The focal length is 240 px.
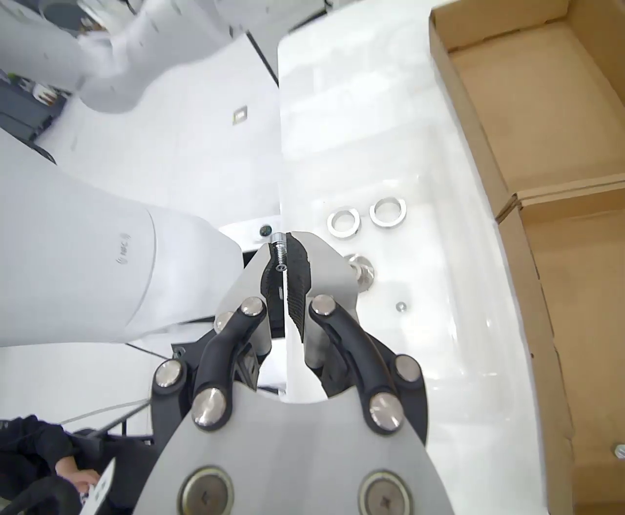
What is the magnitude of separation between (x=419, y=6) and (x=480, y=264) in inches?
19.19

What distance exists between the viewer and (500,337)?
246 millimetres

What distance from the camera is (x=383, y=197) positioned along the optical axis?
0.34 m

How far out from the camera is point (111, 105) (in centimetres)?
40.9

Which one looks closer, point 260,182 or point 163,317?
point 163,317

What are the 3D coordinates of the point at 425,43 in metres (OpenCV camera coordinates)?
(0.219, -0.353, 0.366)

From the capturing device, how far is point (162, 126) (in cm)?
215.5

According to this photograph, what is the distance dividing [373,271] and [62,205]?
37.4cm

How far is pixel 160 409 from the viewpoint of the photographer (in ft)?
0.20

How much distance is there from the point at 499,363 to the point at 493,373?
0.042 ft

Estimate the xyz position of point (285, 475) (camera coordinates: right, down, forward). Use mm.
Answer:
(-2, 47, 47)

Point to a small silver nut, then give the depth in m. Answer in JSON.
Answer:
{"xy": [400, 306], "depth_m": 0.298}

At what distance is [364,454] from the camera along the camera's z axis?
0.163 ft

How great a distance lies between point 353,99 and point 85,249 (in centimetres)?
46.0

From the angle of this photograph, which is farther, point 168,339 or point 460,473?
point 168,339

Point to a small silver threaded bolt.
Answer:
(278,241)

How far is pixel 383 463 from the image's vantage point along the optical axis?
1.90 inches

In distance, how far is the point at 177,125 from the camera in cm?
203.5
